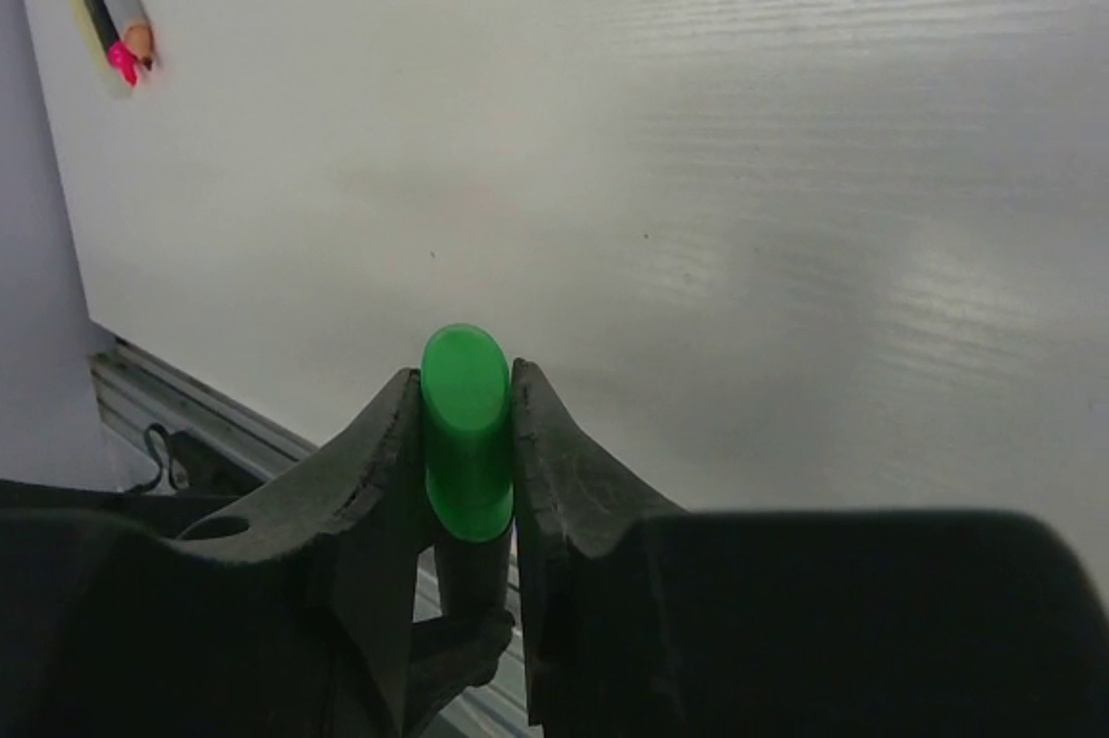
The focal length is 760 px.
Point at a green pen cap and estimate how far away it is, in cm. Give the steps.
Location: (466, 377)
Edges: (464, 325), (470, 540)
Apparent size = √((470 − 464)² + (540 − 325)²) = 215 px
Real size ≈ 3.9 cm
Depth = focal length × real size / apparent size = 760 × 3.9 / 215 = 13.8 cm
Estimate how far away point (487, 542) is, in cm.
14.6
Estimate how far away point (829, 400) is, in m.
0.218
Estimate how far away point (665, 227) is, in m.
0.243
